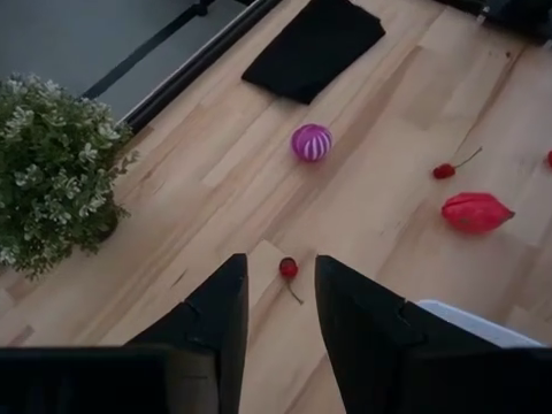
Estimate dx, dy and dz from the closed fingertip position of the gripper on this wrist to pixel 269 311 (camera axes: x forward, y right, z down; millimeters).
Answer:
(316, -10, 99)

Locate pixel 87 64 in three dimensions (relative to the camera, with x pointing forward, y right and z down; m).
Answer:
(1.791, -0.941, -0.711)

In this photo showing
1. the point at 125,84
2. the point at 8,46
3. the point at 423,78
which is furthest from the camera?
the point at 8,46

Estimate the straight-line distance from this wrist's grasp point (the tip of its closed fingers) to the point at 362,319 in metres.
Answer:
0.040

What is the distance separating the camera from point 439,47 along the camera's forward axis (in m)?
0.622

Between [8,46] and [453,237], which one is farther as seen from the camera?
[8,46]

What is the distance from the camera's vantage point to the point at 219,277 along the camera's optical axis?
8.8 cm

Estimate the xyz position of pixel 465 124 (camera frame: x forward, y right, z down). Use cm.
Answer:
(54.9, 26.7, -11.7)

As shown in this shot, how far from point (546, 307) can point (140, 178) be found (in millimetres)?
516

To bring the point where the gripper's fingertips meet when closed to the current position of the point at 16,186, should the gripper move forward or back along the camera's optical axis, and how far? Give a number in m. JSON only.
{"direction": "forward", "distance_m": 0.188}

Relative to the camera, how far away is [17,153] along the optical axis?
299 millimetres

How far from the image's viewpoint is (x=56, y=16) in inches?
77.45

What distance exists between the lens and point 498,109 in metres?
0.563

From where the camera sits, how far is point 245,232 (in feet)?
1.542

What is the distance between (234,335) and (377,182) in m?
0.459

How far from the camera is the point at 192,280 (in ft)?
1.447

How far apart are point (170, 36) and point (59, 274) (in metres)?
1.757

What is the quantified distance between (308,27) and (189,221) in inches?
14.98

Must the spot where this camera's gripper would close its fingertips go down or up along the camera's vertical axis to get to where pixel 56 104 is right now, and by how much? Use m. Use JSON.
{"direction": "up", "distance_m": 0.116}

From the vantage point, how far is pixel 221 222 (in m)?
0.476

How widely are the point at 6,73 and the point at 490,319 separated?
7.330ft

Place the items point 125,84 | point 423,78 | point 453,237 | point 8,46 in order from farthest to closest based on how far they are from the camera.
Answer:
point 8,46 → point 125,84 → point 423,78 → point 453,237

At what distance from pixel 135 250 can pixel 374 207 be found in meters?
0.309

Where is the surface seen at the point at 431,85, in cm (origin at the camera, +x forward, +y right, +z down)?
(58.4, 23.5, -18.4)

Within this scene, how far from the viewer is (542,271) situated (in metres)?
0.451

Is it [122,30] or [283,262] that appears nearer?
[283,262]

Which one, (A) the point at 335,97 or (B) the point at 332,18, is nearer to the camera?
(A) the point at 335,97
